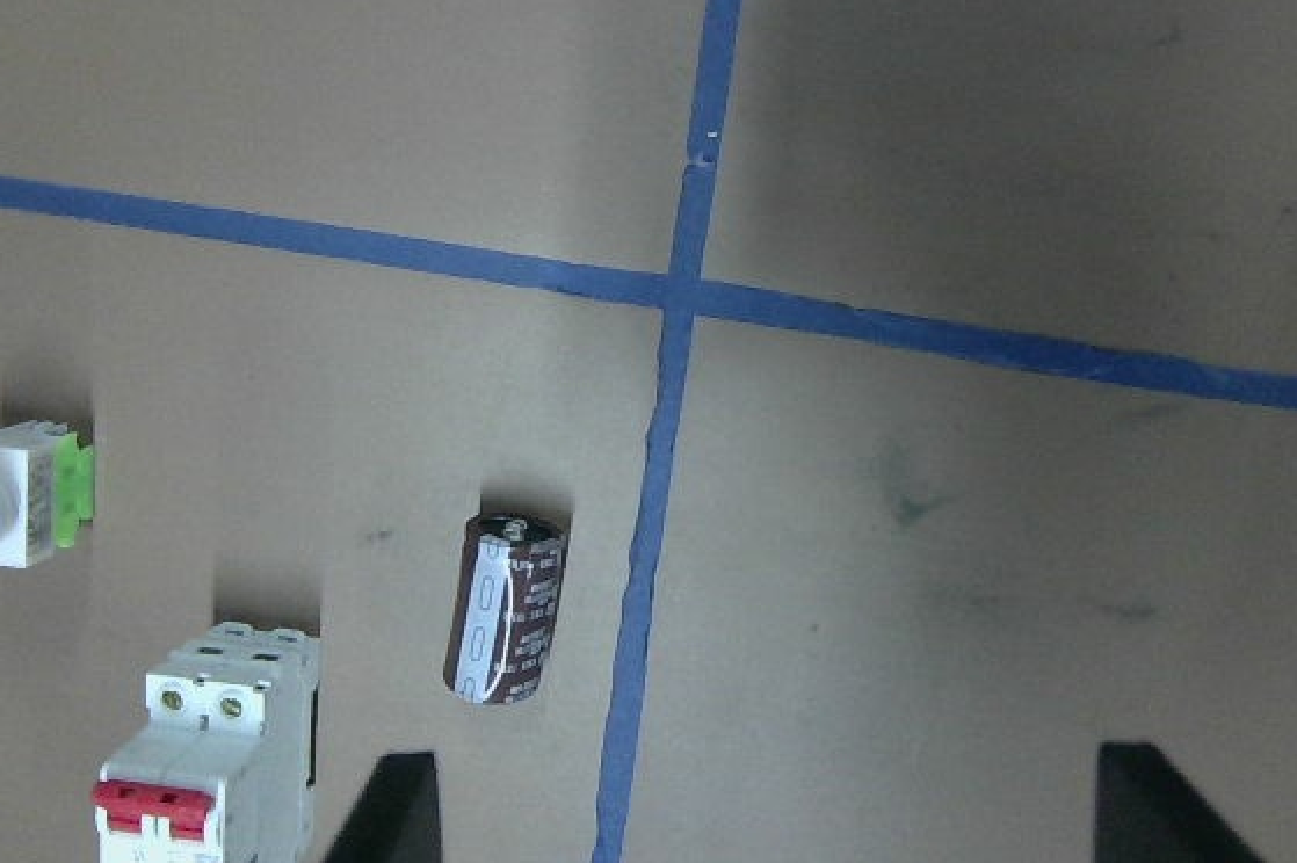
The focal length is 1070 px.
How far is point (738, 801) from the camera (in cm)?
35.3
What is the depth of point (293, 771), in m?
0.341
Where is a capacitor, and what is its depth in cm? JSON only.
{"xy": [506, 611], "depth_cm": 31.4}
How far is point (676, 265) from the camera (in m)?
0.326
